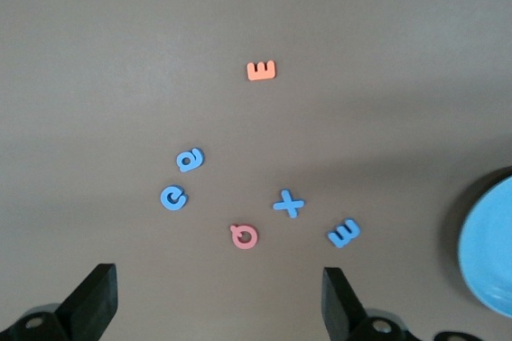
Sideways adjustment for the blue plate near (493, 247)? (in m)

Right: 0.323 m

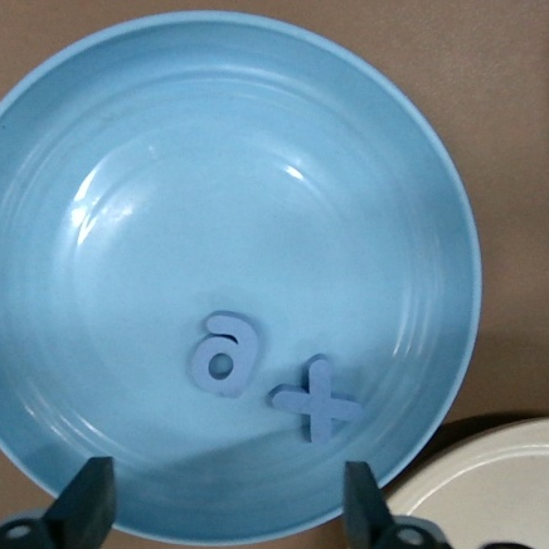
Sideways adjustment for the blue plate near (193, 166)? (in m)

Left: 0.015 m

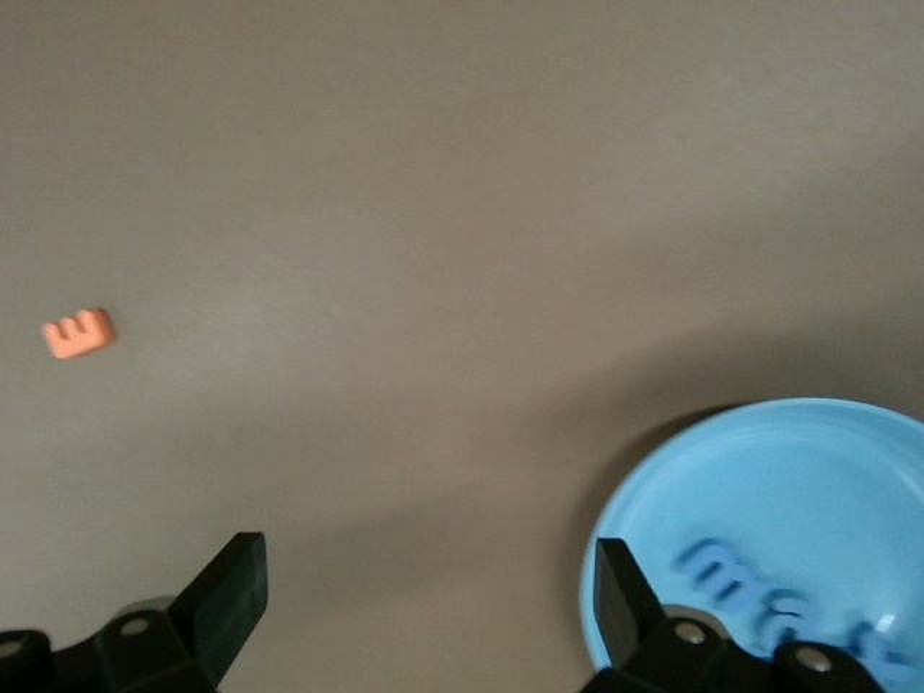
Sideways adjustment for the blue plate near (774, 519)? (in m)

Right: 0.163 m

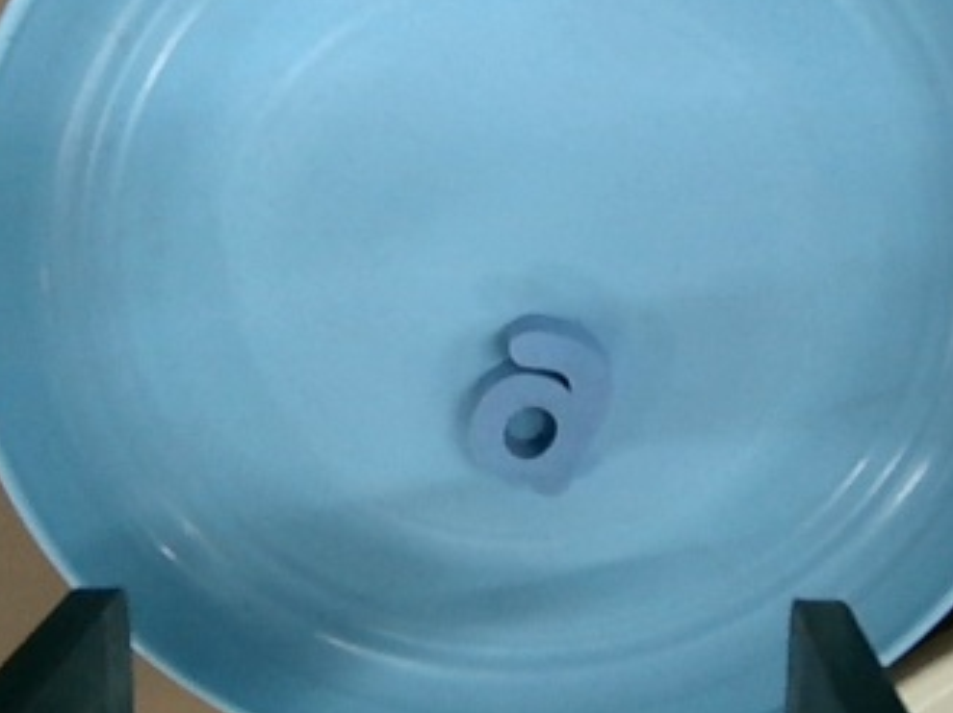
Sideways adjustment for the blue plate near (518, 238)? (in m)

Right: 0.008 m

